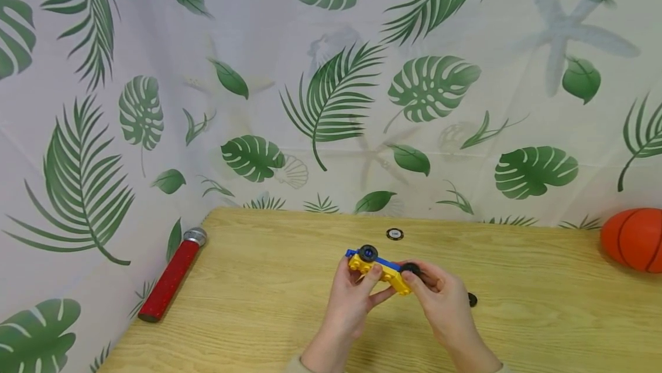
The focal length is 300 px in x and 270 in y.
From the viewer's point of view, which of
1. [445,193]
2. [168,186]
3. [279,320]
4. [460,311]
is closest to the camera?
[460,311]

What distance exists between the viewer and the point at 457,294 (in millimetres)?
382

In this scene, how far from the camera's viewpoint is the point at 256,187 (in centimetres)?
76.3

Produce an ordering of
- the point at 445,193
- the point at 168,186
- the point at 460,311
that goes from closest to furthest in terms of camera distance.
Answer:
1. the point at 460,311
2. the point at 168,186
3. the point at 445,193

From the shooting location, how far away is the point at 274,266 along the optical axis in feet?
2.112

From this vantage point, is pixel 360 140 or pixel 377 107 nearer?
pixel 377 107

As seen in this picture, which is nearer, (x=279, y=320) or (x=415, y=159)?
(x=279, y=320)

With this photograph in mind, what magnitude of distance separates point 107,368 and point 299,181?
0.508 metres

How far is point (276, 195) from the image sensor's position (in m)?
0.769

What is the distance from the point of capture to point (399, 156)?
644 mm

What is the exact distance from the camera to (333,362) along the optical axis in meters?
0.369

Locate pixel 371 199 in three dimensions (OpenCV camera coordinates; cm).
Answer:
(9.6, 3.5, 73.2)

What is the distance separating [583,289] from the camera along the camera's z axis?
557mm

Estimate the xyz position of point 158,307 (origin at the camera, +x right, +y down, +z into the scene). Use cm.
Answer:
(-31.7, 24.6, 54.9)

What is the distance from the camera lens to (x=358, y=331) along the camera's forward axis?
396 millimetres

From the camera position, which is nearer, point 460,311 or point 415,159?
point 460,311

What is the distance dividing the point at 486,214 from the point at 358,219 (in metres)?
0.295

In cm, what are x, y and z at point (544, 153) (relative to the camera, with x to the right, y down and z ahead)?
(40.6, -7.0, 58.5)

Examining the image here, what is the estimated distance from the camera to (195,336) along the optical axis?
52.8cm

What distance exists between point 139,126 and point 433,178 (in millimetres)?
582

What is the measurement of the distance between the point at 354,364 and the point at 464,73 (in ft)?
1.807

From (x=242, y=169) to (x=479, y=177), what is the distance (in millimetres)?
533

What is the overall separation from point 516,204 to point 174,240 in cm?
75.8
